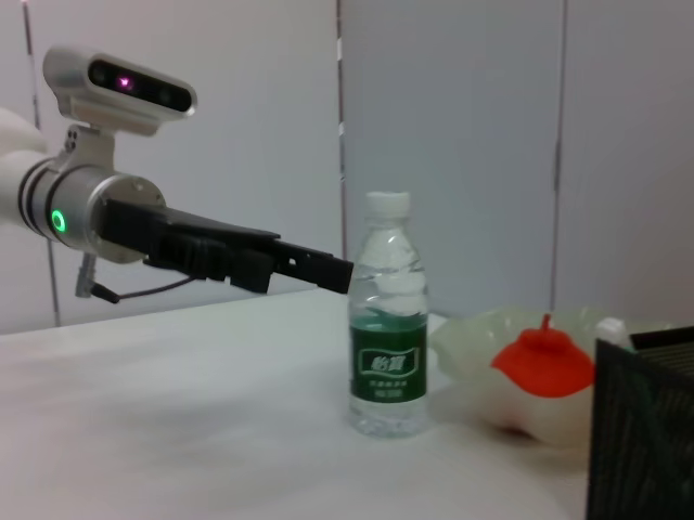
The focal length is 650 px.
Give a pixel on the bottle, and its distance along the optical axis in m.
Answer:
(389, 319), 0.467 m

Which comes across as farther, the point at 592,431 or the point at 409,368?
the point at 409,368

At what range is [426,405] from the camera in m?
0.504

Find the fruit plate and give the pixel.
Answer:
(466, 341)

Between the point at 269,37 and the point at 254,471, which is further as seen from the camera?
the point at 269,37

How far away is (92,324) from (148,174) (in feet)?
0.667

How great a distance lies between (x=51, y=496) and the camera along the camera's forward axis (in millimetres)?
414

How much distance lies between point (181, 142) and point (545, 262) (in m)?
0.496

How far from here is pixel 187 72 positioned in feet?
2.830

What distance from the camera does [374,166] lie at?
92.1 centimetres

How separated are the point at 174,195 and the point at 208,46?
20.2 centimetres

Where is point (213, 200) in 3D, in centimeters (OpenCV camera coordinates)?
(-19.5, -8.4, 90.8)

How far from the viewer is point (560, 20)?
24.56 inches

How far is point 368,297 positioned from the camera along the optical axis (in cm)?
47.1

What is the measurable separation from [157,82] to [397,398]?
0.266m

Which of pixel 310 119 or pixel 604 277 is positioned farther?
pixel 310 119

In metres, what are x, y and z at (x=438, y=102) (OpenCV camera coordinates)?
(0.101, -0.191, 0.787)

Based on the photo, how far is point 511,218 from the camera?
707mm

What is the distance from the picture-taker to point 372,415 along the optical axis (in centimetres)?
48.1
